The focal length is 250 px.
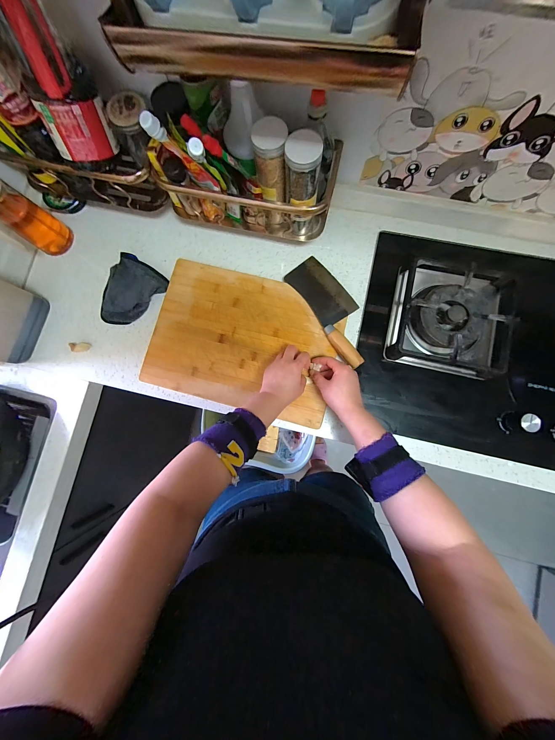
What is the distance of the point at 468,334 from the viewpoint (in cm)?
50.0

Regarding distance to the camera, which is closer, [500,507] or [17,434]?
[17,434]

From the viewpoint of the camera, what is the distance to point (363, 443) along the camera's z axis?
391 millimetres

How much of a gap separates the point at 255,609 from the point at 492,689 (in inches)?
9.59

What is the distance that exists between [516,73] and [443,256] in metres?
0.46

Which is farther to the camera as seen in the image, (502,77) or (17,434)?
(17,434)

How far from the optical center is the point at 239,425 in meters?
0.38

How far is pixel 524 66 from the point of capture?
1.092 ft

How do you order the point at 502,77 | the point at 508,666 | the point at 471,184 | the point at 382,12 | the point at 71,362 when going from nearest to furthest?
the point at 508,666, the point at 382,12, the point at 502,77, the point at 471,184, the point at 71,362

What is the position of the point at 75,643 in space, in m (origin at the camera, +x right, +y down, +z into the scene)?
(-0.140, 0.190, 0.175)

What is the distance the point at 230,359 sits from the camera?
0.56 meters

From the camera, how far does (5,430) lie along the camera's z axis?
0.52 meters

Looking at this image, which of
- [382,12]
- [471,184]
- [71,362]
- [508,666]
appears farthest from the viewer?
[71,362]

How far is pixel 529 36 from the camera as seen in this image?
309 millimetres

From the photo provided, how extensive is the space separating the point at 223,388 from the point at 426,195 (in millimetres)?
602

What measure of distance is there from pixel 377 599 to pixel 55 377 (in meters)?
0.75

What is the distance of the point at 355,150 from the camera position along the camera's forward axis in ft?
1.66

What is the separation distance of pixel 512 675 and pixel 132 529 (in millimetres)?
331

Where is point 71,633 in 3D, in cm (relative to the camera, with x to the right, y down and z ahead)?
(-14.7, 18.8, 18.0)

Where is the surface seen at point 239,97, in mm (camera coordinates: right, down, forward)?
(-56, -403, 372)

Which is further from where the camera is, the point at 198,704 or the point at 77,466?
the point at 77,466

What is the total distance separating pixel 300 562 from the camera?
36.7cm
